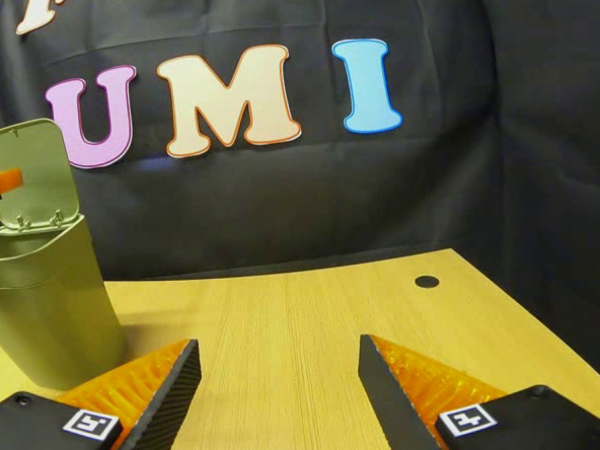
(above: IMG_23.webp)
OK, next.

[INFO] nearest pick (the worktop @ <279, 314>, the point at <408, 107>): the worktop @ <279, 314>
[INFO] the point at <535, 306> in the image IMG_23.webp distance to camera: 803 millimetres
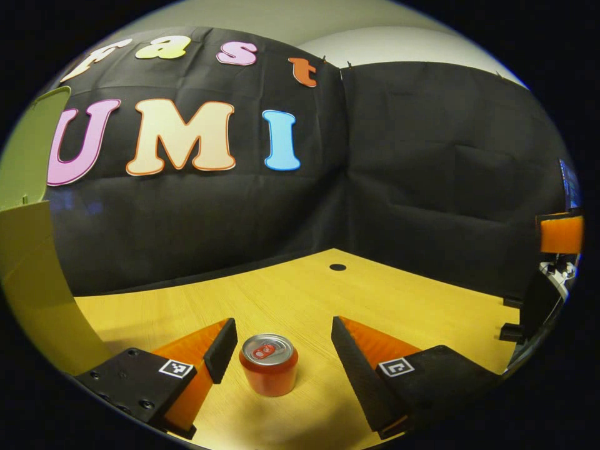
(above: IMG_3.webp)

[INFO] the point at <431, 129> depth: 615 millimetres
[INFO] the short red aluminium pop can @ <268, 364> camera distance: 140 millimetres
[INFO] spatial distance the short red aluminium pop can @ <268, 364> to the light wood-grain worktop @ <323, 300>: 296 millimetres
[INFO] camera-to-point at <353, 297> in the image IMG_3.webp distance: 429 millimetres
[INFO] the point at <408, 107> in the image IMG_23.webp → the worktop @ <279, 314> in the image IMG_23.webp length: 677 millimetres
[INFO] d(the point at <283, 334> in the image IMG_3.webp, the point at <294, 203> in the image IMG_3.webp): 546 millimetres
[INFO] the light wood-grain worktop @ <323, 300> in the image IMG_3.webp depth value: 421 millimetres
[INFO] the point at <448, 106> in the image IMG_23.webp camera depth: 824 millimetres
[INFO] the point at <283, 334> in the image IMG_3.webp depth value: 303 millimetres
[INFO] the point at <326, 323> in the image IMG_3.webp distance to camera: 340 millimetres
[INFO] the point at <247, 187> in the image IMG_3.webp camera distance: 629 millimetres
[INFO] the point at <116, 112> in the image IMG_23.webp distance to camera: 739 millimetres
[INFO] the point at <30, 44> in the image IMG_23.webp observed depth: 595 millimetres
